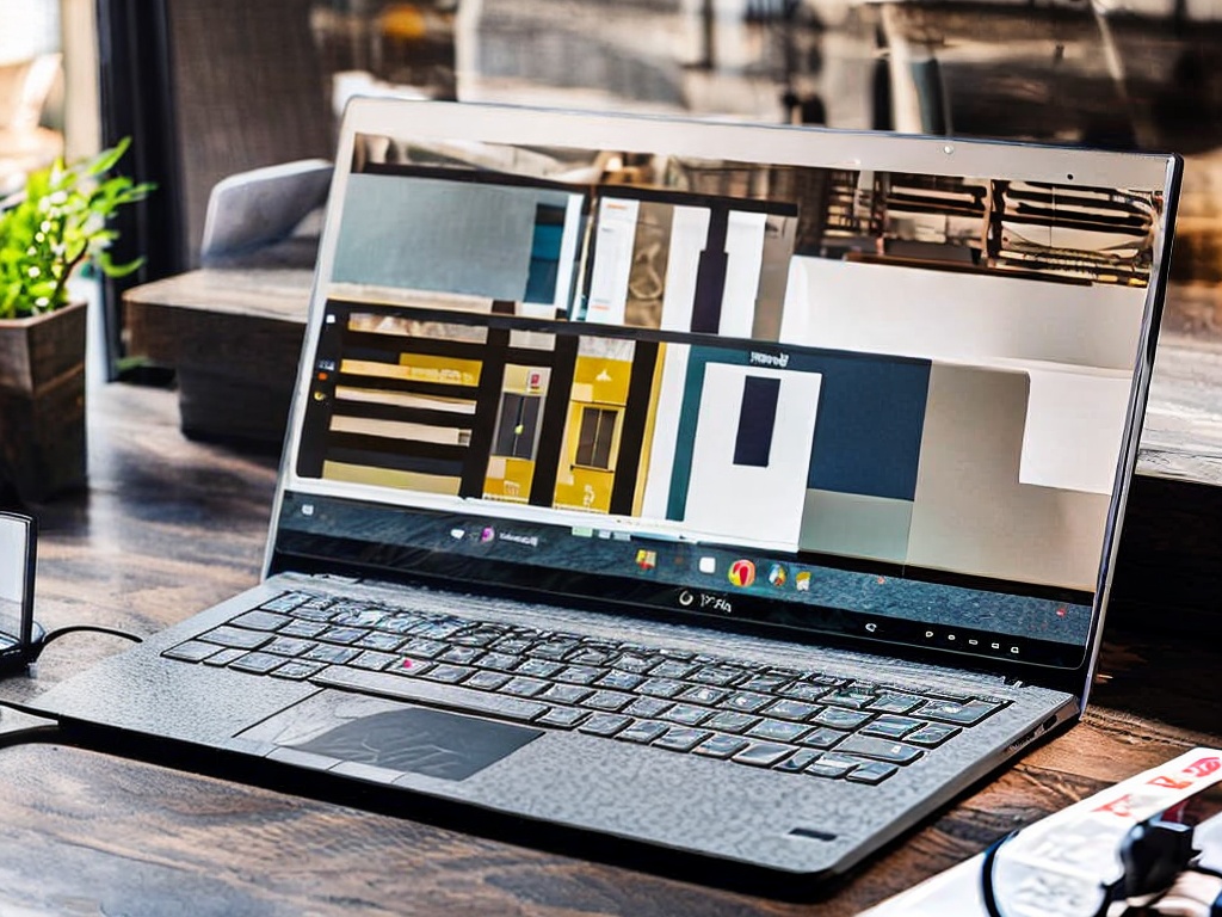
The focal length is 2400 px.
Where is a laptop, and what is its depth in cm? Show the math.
Position in the image: (680, 485)
Edges: (48, 699), (1152, 330)
Size in pixels = √((1152 - 48)² + (699 - 330)²) = 1164 px
Actual size ≈ 38.2 cm
Distance = focal length × actual size / size in pixels = 2400 × 38.2 / 1164 = 78.8 cm
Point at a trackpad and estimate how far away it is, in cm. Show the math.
Position in the image: (390, 736)
Edges: (241, 733), (542, 733)
Size in pixels = 542 - 241 = 301 px
Actual size ≈ 8.9 cm
Distance = focal length × actual size / size in pixels = 2400 × 8.9 / 301 = 71.0 cm
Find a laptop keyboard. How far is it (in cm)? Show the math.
Position in the image: (597, 683)
Edges: (162, 653), (1000, 708)
Size in pixels = √((1000 - 162)² + (708 - 653)²) = 840 px
Actual size ≈ 26.1 cm
Distance = focal length × actual size / size in pixels = 2400 × 26.1 / 840 = 74.6 cm
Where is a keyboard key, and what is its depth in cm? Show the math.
Position in the image: (430, 693)
Edges: (315, 675), (545, 712)
Size in pixels = √((545 - 315)² + (712 - 675)²) = 233 px
Actual size ≈ 7.2 cm
Distance = focal length × actual size / size in pixels = 2400 × 7.2 / 233 = 74.2 cm
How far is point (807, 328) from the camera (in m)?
0.800
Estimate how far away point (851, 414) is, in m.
0.789
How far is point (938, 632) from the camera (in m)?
0.767
